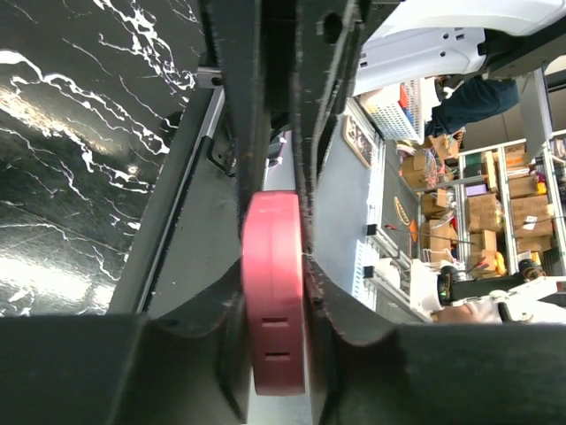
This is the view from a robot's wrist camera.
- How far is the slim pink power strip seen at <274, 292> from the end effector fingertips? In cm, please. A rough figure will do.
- 5 centimetres
